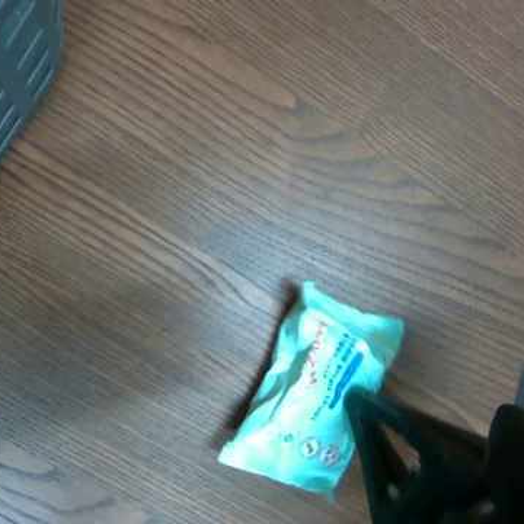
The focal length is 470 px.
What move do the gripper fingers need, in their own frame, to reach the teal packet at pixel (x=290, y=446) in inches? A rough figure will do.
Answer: 1 inch right / 6 inches down / 5 inches forward
